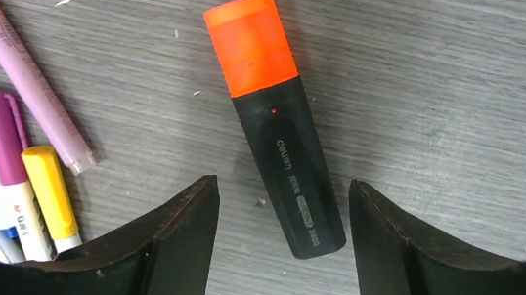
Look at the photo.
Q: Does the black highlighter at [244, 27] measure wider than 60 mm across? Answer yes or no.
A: No.
